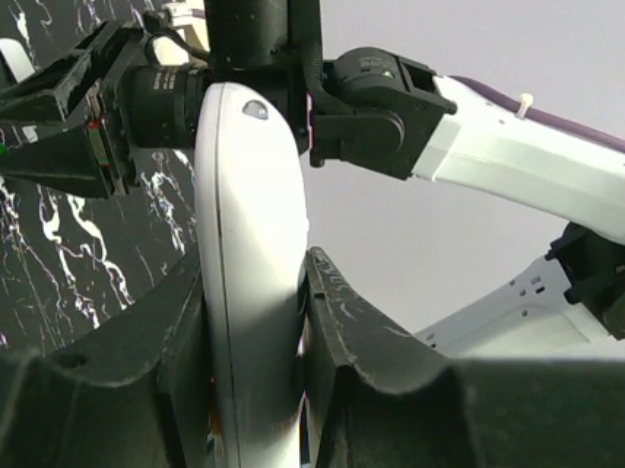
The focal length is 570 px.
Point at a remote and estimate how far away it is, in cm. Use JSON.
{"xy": [250, 267], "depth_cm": 9.9}
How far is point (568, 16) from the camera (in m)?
0.763
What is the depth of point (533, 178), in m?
0.378
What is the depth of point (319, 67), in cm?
34.8
